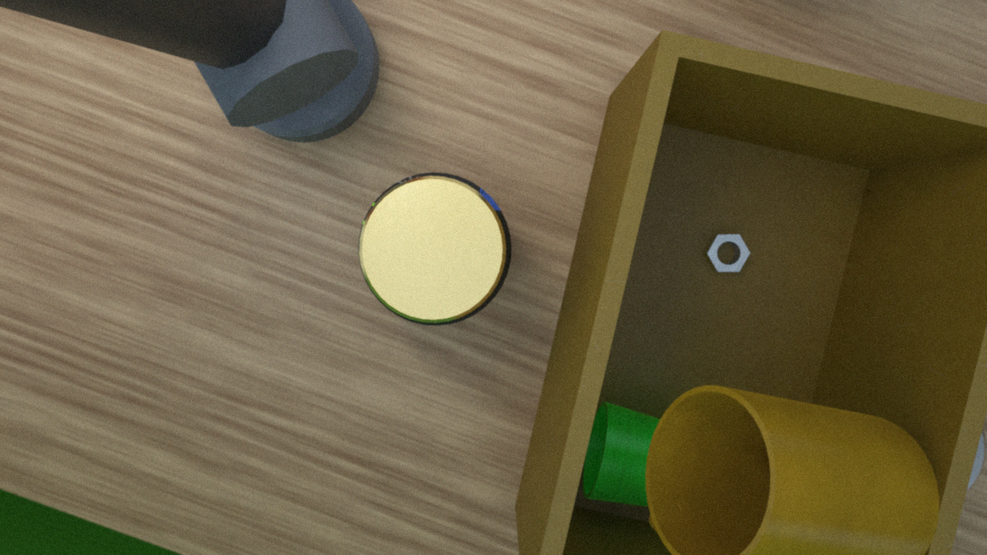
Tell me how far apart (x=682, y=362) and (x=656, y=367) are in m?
0.02

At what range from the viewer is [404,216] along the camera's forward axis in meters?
0.43

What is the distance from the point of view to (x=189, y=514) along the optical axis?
560 mm

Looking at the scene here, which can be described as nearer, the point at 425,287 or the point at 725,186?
the point at 425,287

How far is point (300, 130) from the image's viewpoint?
1.687ft

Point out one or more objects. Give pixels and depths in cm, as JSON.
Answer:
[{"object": "jar", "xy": [435, 249], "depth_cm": 42.8}, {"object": "nut", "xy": [737, 258], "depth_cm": 53.9}]

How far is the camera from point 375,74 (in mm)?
531

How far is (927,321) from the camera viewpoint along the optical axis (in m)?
0.43

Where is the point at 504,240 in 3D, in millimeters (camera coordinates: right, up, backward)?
(6, 20, -430)

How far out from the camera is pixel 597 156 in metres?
0.53

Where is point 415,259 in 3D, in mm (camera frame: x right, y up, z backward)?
(-43, 10, -429)

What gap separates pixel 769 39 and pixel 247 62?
14.06 inches

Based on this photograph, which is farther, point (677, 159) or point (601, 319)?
point (677, 159)

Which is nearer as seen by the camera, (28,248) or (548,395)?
(548,395)

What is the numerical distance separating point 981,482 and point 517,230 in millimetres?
380

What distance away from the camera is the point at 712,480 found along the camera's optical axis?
1.417 feet

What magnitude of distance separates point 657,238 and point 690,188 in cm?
4.2

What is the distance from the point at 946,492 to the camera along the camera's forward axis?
0.39 metres
